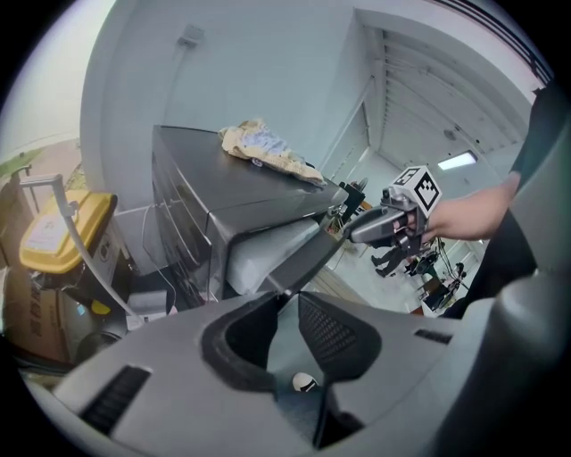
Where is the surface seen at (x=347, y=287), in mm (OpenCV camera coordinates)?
(934, 944, 1837)

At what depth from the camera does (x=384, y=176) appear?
4.27m

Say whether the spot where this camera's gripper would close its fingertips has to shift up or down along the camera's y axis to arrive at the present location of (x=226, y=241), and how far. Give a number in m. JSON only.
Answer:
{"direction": "up", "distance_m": 0.041}

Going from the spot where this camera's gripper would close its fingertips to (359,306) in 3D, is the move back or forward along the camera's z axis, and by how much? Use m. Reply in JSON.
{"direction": "back", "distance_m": 0.037}

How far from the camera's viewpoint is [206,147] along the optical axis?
0.768 feet

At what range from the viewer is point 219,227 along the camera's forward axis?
104mm

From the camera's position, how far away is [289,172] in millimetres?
300

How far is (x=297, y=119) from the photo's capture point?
0.96 metres

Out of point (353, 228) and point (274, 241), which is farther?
point (353, 228)

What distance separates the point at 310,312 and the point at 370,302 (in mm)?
2566

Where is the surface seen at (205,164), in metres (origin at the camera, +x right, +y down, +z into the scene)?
(-0.121, -0.093, 0.174)

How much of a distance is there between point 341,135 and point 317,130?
68.1cm

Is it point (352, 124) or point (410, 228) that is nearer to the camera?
point (410, 228)

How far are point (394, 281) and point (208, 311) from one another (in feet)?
13.13

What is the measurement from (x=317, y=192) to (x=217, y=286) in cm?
27.6

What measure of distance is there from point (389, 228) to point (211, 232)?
0.26m

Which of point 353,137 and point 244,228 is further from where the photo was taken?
point 353,137

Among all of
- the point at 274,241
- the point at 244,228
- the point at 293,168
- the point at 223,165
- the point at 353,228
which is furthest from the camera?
the point at 293,168

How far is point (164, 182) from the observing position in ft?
0.62

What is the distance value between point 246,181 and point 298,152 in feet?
4.44

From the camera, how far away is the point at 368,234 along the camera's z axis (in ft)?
0.68

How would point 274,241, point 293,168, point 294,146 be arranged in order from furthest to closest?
point 294,146, point 293,168, point 274,241

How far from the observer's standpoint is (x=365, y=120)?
2.44 metres

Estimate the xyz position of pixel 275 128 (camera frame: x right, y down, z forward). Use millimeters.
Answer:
(-83, -734, 881)

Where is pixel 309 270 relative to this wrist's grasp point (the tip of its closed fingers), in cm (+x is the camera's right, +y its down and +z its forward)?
(1.7, -0.6, 3.0)

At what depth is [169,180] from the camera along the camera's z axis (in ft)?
0.53

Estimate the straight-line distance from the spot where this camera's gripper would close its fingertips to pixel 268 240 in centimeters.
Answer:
6.4
